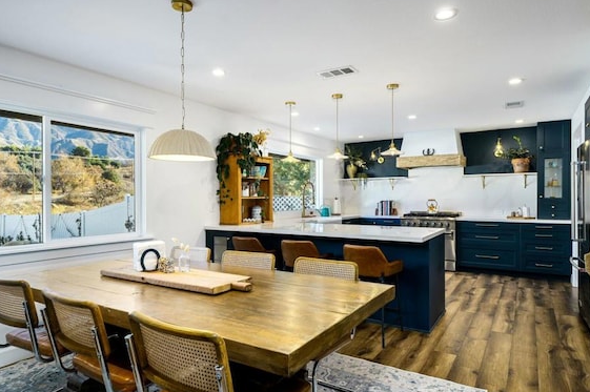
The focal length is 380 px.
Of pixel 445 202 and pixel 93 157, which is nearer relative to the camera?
pixel 93 157

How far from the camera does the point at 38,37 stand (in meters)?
2.83

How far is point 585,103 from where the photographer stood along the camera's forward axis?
4147 millimetres

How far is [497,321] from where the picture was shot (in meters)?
3.76

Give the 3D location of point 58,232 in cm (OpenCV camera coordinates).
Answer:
(-209, 33, 340)

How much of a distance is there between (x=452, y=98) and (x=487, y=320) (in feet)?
8.22

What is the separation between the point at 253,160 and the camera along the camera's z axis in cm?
498

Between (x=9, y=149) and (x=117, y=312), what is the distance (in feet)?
7.30

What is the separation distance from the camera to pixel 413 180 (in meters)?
7.35

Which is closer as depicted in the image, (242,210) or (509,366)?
(509,366)

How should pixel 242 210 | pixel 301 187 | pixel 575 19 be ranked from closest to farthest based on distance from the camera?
pixel 575 19, pixel 242 210, pixel 301 187

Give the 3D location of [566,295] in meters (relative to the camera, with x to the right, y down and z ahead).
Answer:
(3.39, 1.25, 4.71)

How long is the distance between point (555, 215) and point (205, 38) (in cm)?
568

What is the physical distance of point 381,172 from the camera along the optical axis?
7.70m

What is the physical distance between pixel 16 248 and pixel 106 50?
1.73 meters

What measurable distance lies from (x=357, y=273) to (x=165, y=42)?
7.23ft

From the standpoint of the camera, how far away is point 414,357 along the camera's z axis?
9.59ft

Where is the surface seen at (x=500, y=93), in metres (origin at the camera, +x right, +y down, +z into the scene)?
(2.29, -1.15, 4.26)

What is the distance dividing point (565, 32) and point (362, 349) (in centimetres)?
280

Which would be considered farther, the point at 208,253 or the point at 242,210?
the point at 242,210

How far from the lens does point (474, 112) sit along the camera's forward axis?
528 cm

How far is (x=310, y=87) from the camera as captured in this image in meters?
4.09

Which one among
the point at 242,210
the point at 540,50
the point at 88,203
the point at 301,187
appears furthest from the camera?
the point at 301,187
